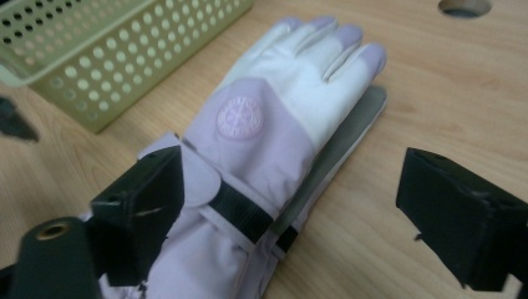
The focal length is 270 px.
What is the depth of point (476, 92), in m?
0.23
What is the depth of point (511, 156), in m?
0.20
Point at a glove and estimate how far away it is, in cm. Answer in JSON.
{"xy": [274, 125], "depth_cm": 16.6}
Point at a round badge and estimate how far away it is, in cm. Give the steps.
Position in the image: (239, 116)
Edge pixels: (217, 118), (262, 118)
Apparent span = 262 - 217 = 45 px
True span ≈ 2.8 cm
Distance from the camera = focal length × true span / apparent span = 270 × 2.8 / 45 = 16.8 cm
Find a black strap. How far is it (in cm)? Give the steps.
Position in the image: (240, 216)
Edge pixels: (218, 193), (264, 231)
Apparent span = √((264 - 218)² + (231 - 193)²) = 60 px
True span ≈ 3.1 cm
Distance from the camera = focal length × true span / apparent span = 270 × 3.1 / 60 = 13.9 cm
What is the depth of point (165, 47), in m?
0.30
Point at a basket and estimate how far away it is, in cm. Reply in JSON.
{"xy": [112, 56], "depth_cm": 26.2}
